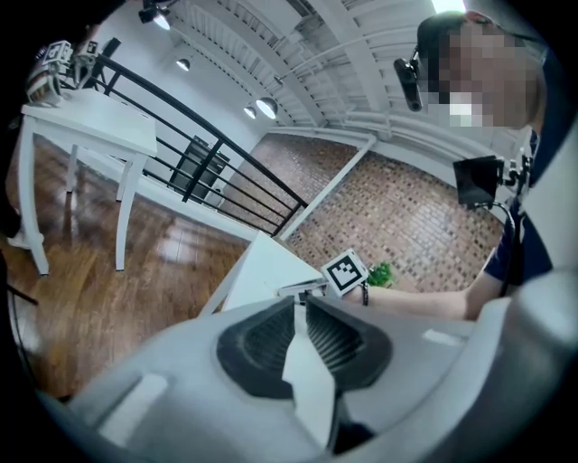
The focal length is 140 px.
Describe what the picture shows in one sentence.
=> A wide-angle view from a gripper shows a room with a wooden floor, white tables, a black railing and a brick wall, with a person in dark blue clothing at the right.
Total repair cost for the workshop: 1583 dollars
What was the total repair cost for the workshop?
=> The total repair cost was 1583 dollars.
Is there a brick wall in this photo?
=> Yes, there is a brick wall in the background.
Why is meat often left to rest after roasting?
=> Resting lets the juices settle back through the meat, so less is lost when it is carved.
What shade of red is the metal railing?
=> The railing isn't red; it is black.
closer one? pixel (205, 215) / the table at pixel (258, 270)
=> the table at pixel (258, 270)
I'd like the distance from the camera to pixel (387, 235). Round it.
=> approximately 1.4 metres
